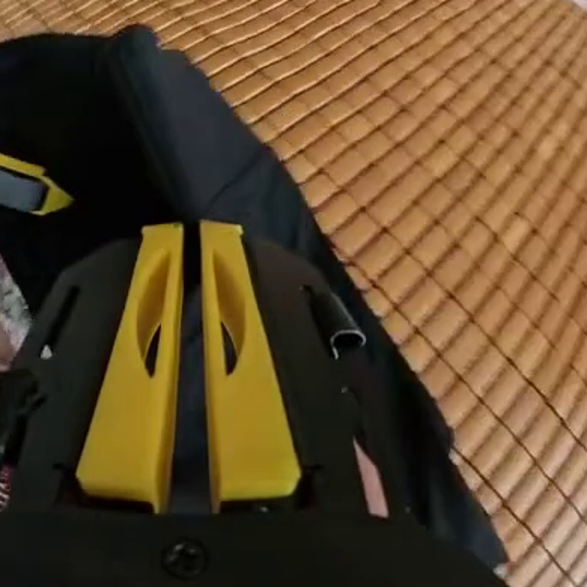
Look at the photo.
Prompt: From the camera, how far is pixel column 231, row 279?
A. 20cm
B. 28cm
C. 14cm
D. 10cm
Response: D

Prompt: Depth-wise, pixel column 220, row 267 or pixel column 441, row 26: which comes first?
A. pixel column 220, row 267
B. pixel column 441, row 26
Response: A

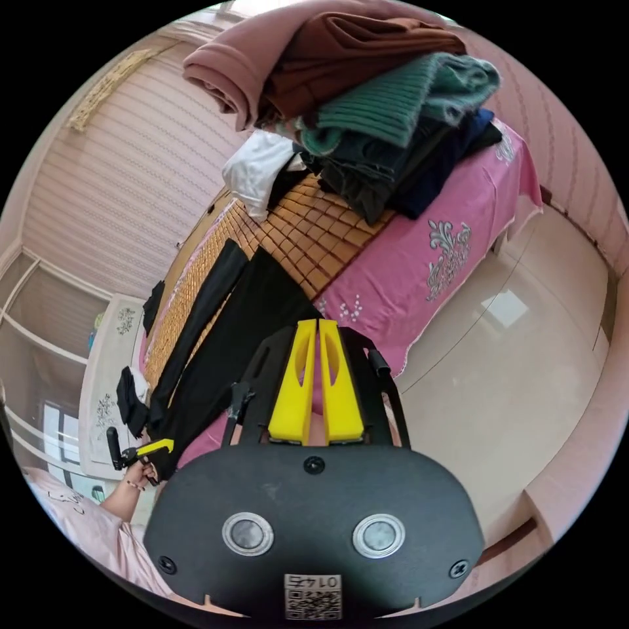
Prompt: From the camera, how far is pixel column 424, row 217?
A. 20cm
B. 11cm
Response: A

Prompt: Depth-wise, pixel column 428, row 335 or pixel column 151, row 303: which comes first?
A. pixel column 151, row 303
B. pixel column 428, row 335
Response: B

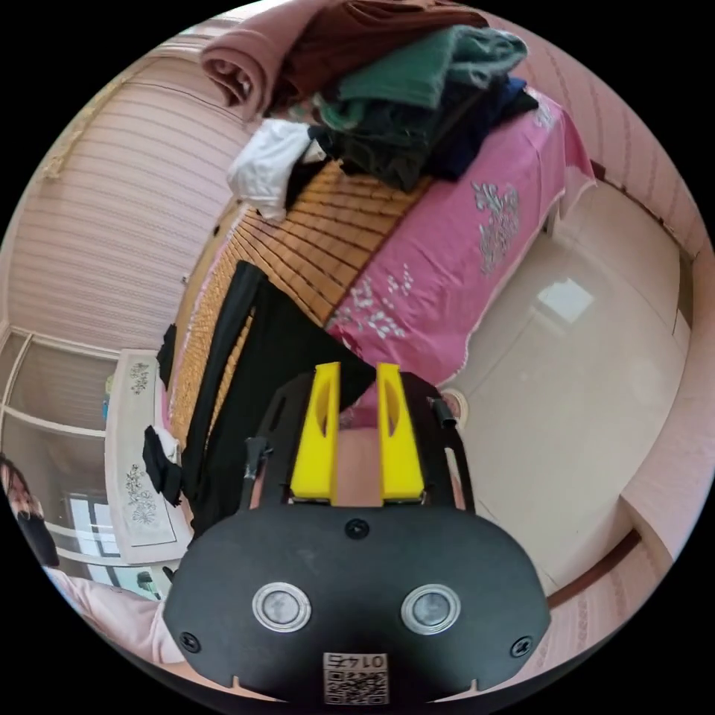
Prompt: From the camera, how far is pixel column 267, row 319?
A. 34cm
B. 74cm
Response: A

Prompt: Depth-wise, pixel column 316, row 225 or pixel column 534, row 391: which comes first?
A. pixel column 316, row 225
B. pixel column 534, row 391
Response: A

